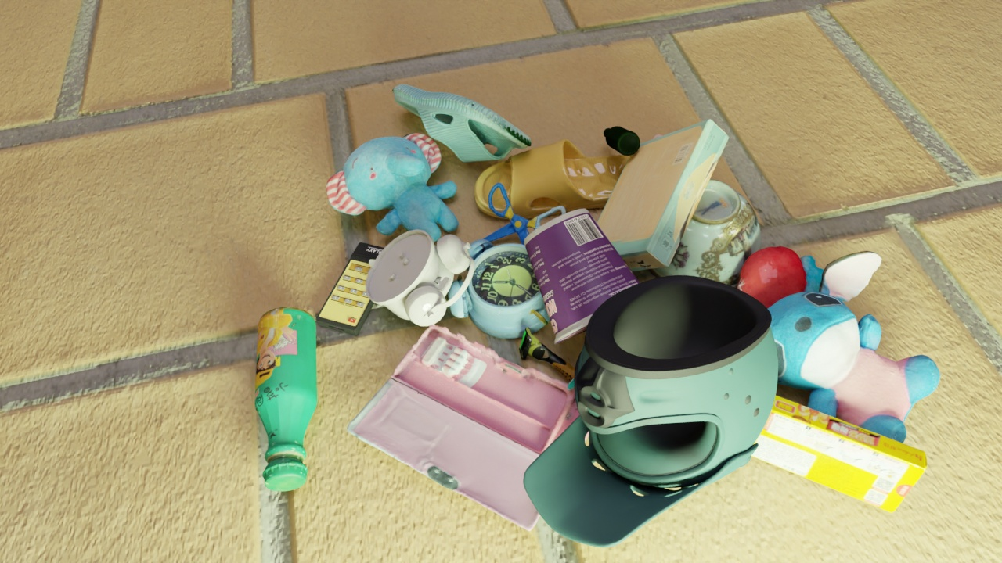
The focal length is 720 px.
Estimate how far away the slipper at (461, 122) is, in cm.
103.7
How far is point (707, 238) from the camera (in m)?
0.87
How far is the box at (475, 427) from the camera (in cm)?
79.8
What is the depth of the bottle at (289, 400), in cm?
80.9
